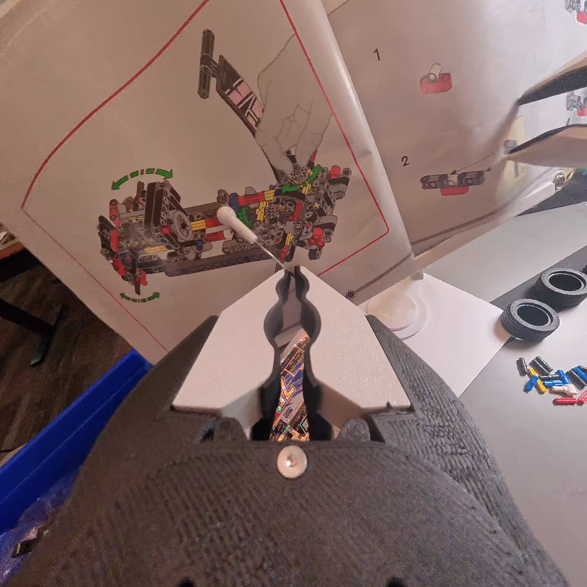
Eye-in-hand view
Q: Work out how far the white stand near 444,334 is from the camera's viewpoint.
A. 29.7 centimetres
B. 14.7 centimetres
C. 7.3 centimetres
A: A
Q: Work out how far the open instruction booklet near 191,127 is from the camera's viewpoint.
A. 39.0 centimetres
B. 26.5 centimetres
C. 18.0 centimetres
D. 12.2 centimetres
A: D
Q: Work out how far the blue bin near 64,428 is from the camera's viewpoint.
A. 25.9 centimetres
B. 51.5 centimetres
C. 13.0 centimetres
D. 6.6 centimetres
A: A
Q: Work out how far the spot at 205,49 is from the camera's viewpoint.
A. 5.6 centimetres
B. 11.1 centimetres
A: B
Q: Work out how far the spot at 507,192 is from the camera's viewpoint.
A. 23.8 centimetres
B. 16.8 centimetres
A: B
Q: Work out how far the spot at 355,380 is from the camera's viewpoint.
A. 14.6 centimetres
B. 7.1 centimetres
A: B
